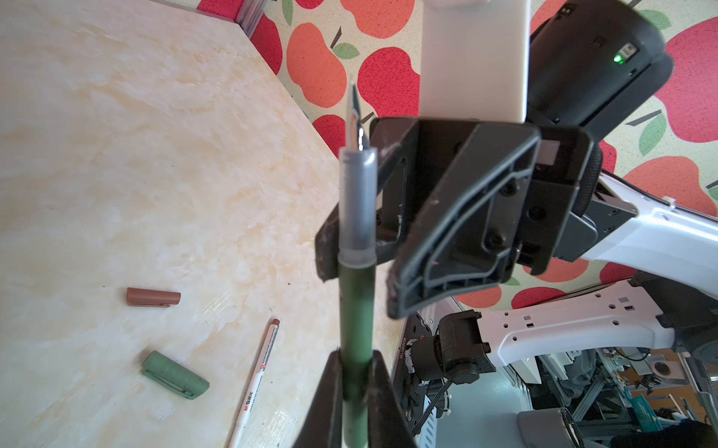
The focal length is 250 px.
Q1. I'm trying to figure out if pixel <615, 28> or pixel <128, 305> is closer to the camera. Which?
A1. Pixel <615, 28> is the nearer one.

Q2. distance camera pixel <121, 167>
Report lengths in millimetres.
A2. Maybe 277 mm.

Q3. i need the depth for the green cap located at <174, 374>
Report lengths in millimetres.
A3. Its depth is about 222 mm.

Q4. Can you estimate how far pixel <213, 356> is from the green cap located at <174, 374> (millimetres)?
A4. Straight line: 39 mm.

